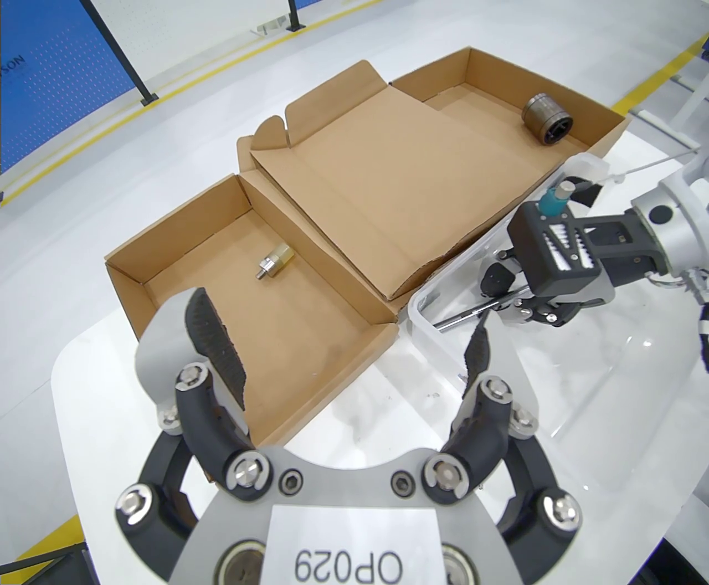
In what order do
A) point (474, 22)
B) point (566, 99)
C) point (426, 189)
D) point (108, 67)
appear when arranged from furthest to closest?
point (474, 22)
point (108, 67)
point (566, 99)
point (426, 189)

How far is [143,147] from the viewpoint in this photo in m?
1.75

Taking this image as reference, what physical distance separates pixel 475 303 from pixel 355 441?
8.36 inches

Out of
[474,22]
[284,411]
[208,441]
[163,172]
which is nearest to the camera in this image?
[208,441]

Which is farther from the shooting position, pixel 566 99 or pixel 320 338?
pixel 566 99

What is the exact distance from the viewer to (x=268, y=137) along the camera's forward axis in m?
0.39

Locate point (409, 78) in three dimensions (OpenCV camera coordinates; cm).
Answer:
(11.7, -38.7, 45.4)

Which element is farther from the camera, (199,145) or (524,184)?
(199,145)

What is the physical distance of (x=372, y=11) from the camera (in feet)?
7.52

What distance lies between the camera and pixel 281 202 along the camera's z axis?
1.133 feet

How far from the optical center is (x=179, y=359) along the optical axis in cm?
8.6

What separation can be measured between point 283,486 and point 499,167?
0.41 meters

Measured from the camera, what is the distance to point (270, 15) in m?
2.17

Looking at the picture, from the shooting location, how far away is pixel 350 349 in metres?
0.30

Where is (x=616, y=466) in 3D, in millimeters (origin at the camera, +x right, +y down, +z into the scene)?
(273, 170, 238)

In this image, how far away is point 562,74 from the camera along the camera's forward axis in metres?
1.60

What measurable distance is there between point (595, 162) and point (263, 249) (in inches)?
17.03

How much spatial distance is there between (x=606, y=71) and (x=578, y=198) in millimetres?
2447

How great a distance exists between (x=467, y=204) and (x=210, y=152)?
1.83 meters

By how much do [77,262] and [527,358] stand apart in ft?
6.58

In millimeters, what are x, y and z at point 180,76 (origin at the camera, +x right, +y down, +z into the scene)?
(-1376, -1861, 2103)

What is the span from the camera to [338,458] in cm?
26.7

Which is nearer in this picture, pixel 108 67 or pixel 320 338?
pixel 320 338
